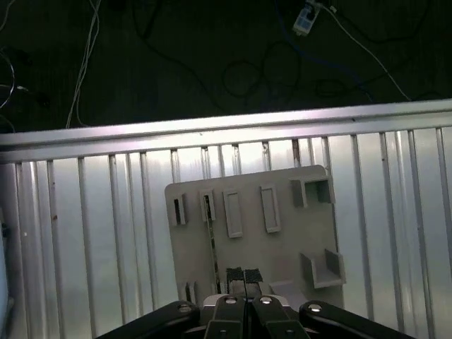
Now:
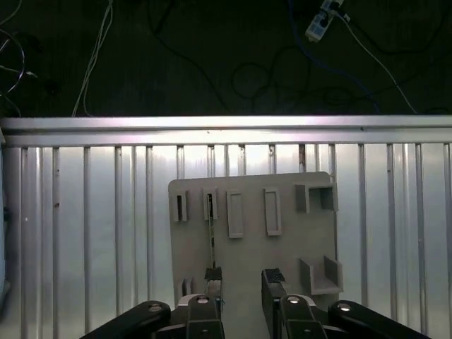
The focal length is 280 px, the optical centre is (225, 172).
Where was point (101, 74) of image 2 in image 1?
[92, 83]
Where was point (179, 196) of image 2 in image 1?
[176, 200]
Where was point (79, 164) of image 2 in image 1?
[74, 175]
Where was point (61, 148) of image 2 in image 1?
[55, 161]
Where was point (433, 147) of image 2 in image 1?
[425, 132]
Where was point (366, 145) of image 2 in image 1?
[358, 135]
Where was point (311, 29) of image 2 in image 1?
[298, 23]
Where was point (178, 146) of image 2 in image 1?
[171, 150]
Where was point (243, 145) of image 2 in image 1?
[236, 144]
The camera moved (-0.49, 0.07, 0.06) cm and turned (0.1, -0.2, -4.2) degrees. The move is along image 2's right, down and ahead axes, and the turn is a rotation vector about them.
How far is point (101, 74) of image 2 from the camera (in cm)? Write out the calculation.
Match in image 1: (92, 83)
Lens distortion: small
With the camera's turn undone = (92, 83) rotated by (-0.1, 0.2, 4.2) degrees = (100, 74)
Disparity in x = 100 - 101 = -1 px, too small to triangulate
Depth ≈ 118.5 cm
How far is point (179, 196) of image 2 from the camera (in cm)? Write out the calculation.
Match in image 1: (176, 200)
Lens distortion: small
With the camera's turn undone = (176, 200) rotated by (-0.1, 0.2, 4.2) degrees = (175, 197)
Disparity in x = 175 - 179 = -4 px, too small to triangulate
Depth ≈ 33.7 cm
